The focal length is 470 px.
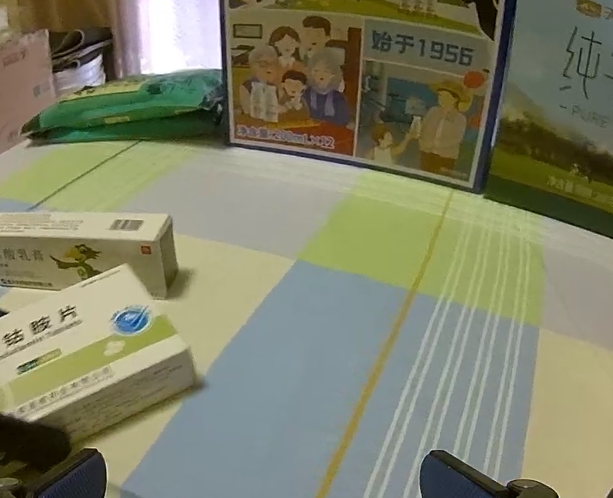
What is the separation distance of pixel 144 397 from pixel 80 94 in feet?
1.178

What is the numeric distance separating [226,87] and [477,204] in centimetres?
22.0

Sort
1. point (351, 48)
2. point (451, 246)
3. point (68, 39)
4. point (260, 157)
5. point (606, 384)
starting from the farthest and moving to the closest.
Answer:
point (68, 39) → point (260, 157) → point (351, 48) → point (451, 246) → point (606, 384)

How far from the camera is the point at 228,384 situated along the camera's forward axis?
197mm

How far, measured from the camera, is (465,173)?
0.356 m

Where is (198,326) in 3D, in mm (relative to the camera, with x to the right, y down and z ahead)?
(-52, 37, 226)

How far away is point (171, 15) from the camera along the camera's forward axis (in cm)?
123.5

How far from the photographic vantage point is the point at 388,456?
0.560 feet

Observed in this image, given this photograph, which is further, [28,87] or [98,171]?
[28,87]

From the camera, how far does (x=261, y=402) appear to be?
0.190 m

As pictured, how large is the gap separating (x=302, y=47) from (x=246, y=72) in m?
0.052

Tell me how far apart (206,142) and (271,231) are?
160 mm

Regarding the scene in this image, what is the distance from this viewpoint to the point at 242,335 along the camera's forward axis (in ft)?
0.729

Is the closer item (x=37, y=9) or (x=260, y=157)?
(x=260, y=157)

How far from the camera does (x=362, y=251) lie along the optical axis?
0.285m

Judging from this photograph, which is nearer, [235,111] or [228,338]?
[228,338]

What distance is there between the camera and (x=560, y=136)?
1.022ft

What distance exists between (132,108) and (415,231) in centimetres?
27.0

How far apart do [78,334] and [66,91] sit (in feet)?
3.930

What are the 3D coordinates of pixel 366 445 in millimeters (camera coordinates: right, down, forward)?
(25, 76, 175)

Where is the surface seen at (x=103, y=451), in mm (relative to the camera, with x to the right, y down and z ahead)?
(-79, 78, 163)

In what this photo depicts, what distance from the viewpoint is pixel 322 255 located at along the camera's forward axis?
0.280m

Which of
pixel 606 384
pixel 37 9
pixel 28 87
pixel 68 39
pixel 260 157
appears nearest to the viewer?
pixel 606 384
